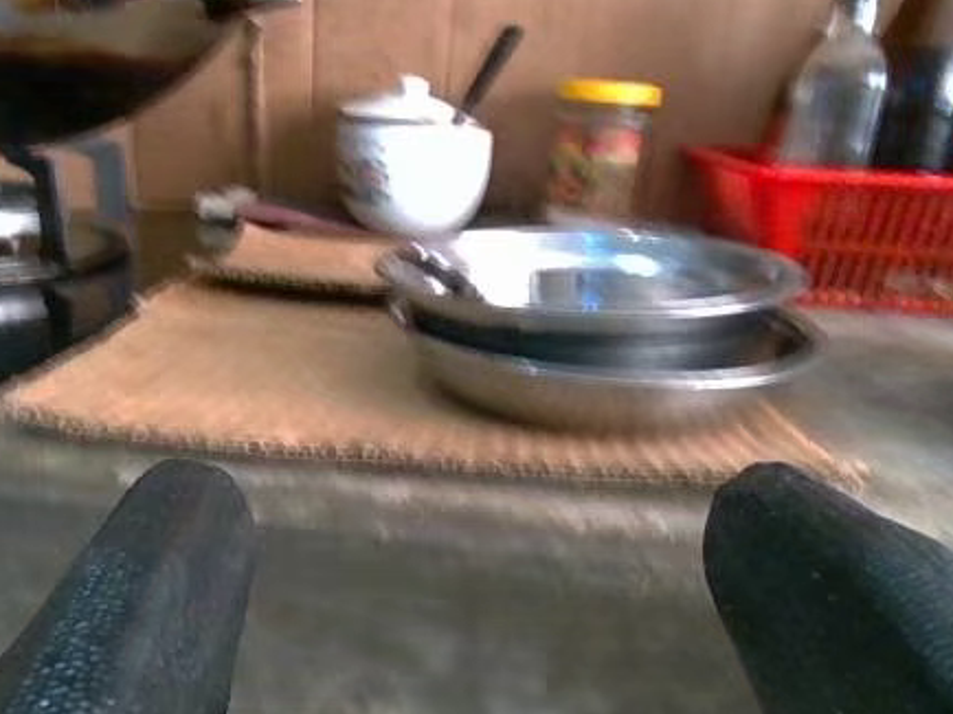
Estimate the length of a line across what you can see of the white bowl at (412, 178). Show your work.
Real size ≈ 10.9 cm
Edge pixels: (339, 176), (486, 181)
Size in the image = sqrt((486 - 339)^2 + (181 - 176)^2) = 147 px
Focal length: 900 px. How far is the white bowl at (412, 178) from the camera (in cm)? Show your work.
Distance from the camera = focal length * real size / size in the image = 900 * 10.9 / 147 = 66.7 cm
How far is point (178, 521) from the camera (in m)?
0.08
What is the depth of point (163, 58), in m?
0.45
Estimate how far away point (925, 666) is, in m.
0.07
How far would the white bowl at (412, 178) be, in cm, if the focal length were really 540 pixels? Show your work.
Distance from the camera = focal length * real size / size in the image = 540 * 10.9 / 147 = 40.0 cm
